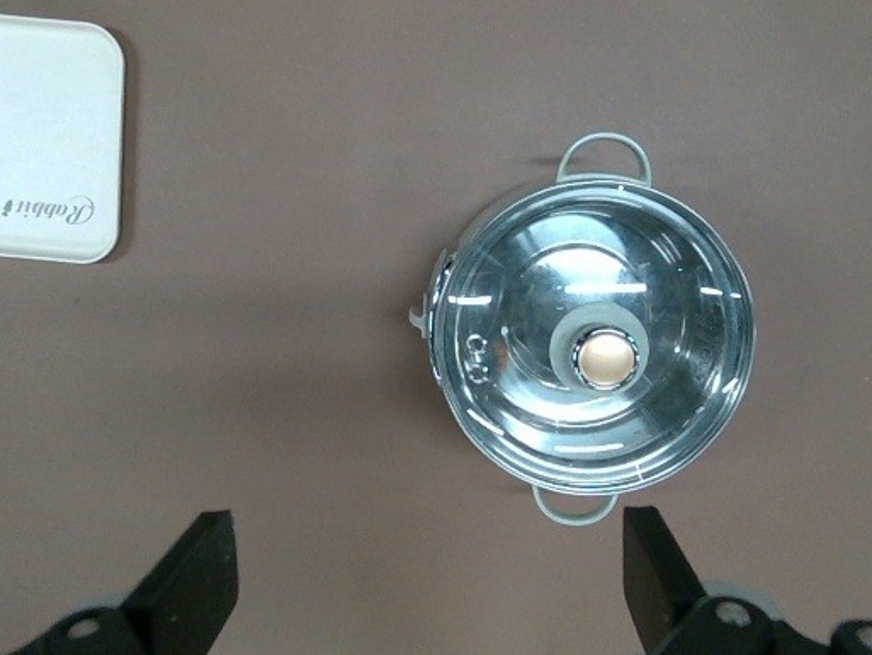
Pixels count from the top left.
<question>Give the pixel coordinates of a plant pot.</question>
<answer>I can't find the plant pot in this picture.</answer>
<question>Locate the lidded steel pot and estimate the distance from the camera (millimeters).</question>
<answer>(597,351), 444 millimetres</answer>
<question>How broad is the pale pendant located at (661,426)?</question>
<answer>I can't answer that: there isn't a pale pendant in the photo.</answer>
